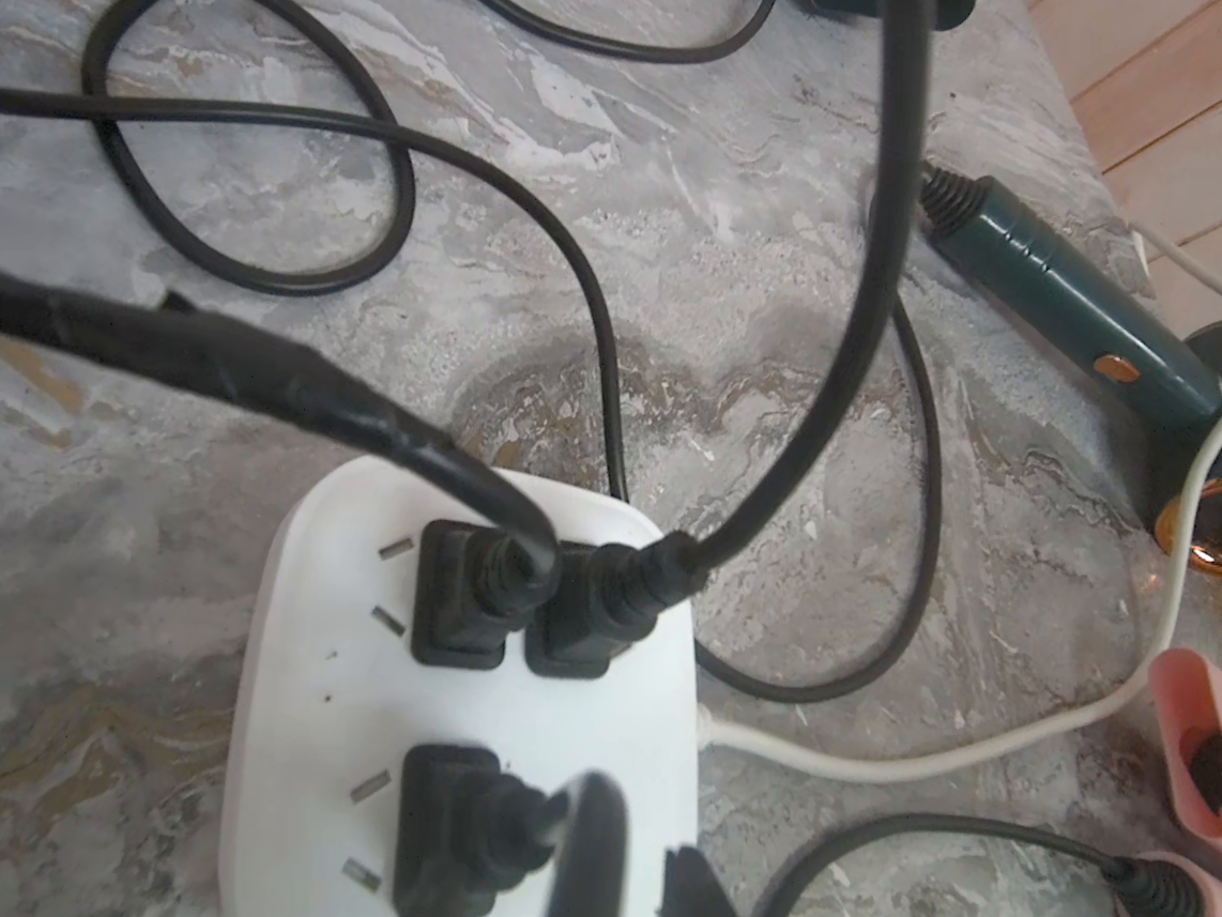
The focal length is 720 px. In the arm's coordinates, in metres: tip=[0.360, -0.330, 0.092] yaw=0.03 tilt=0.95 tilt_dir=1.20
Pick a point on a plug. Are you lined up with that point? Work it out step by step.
Plug: pixel (446, 821)
Going straight down, the gripper lands at: (566, 883)
Gap right in the image ≈ -0.007 m
Gap up in the image ≈ 0.006 m
Image right, in the arm's axes = (cos(yaw), sin(yaw)) = (cos(0.03), sin(0.03)) = (1.000, 0.030)
Image up, in the arm's axes = (-sin(yaw), cos(yaw)) = (-0.030, 1.000)
Move = gap right × image right + gap up × image up = -0.007 × (1.000, 0.030) + 0.006 × (-0.030, 1.000) = (-0.007, 0.006) m
New position = tip + move = (0.360, -0.330) + (-0.007, 0.006) = (0.353, -0.324) m
Distance to move = √((-0.007)² + 0.006²) = 0.009 m
Lined up (within 0.02 m)? 0.009 < 0.02, so yes
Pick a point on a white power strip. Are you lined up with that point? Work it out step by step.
White power strip: pixel (336, 708)
Going straight down, the gripper lands at: (566, 883)
Gap right in the image ≈ -0.023 m
Gap up in the image ≈ 0.023 m
Image right, in the arm's axes = (cos(yaw), sin(yaw)) = (cos(0.03), sin(0.03)) = (1.000, 0.030)
Image up, in the arm's axes = (-sin(yaw), cos(yaw)) = (-0.030, 1.000)
Move = gap right × image right + gap up × image up = -0.023 × (1.000, 0.030) + 0.023 × (-0.030, 1.000) = (-0.024, 0.022) m
New position = tip + move = (0.360, -0.330) + (-0.024, 0.022) = (0.336, -0.308) m
Distance to move = √((-0.024)² + 0.022²) = 0.033 m
Lined up (within 0.02 m)? 0.033 ≥ 0.02, so no
